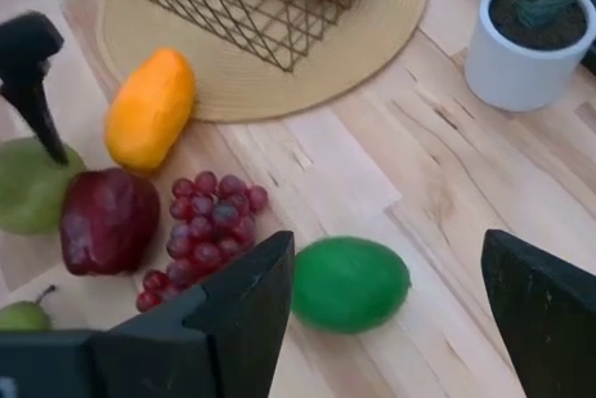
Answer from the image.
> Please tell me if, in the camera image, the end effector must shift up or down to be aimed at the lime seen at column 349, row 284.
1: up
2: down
2: down
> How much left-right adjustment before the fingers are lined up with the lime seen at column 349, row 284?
Left 1.1 centimetres
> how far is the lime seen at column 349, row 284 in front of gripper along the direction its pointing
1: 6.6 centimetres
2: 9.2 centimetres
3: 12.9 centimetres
3: 12.9 centimetres
